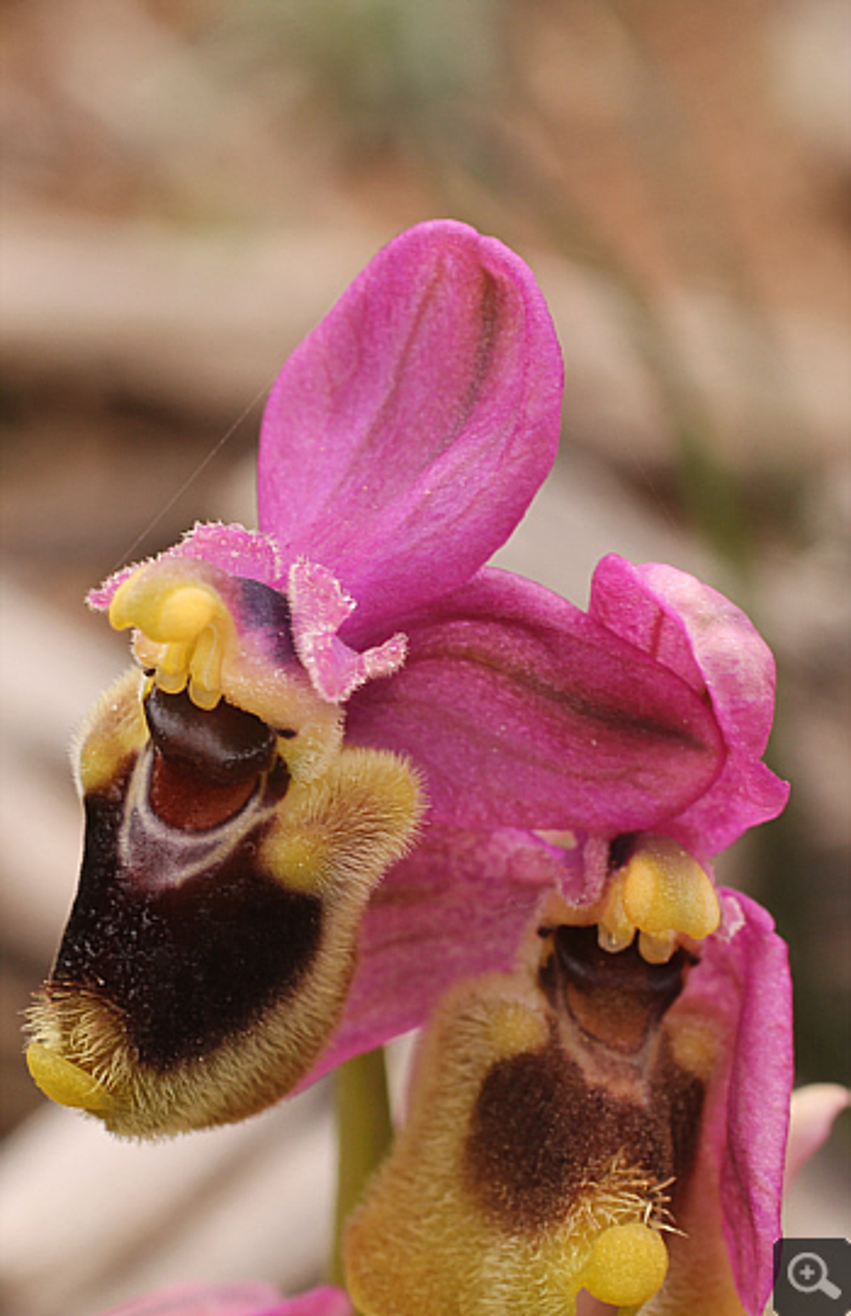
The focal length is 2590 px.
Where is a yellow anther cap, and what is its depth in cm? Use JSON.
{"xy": [669, 891], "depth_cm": 7.7}
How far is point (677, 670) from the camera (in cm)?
7.7
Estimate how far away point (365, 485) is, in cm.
7.8
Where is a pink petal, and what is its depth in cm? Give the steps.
Pixel: (414, 422)
Edge pixels: (356, 631), (487, 242)
Span in pixels = √((487 - 356)² + (631 - 242)²) = 410 px
True span ≈ 1.2 cm
Depth = focal length · true span / span in pixels = 2590 · 1.2 / 410 = 7.6 cm
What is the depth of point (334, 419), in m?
0.08
